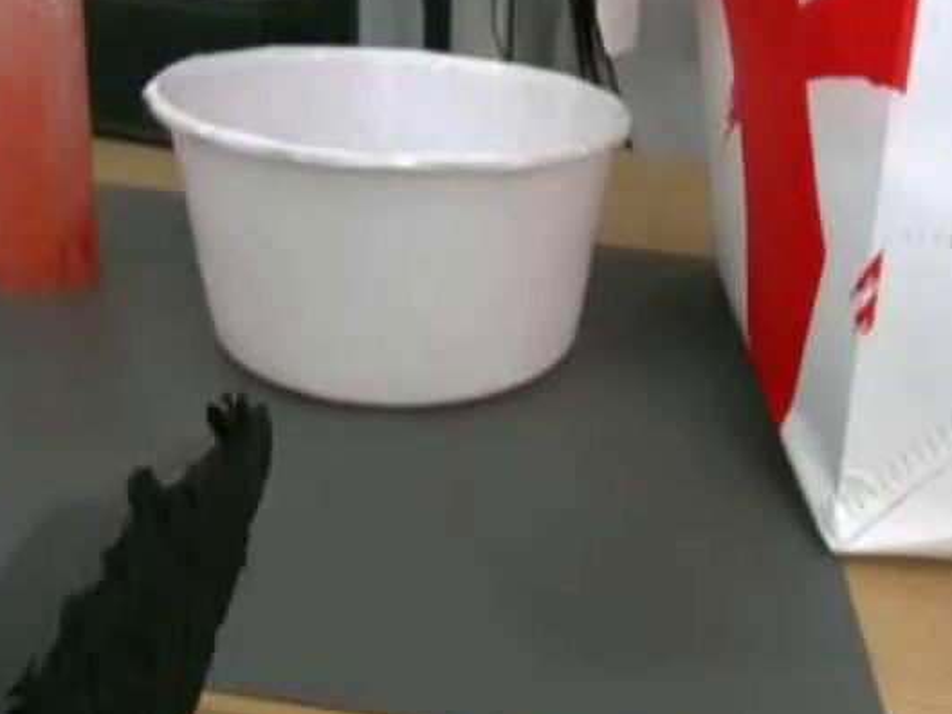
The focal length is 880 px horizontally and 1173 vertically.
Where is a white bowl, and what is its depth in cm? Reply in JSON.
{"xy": [395, 204], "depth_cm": 34.7}
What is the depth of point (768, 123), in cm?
34.2
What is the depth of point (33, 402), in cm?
37.4
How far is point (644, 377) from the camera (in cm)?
45.1
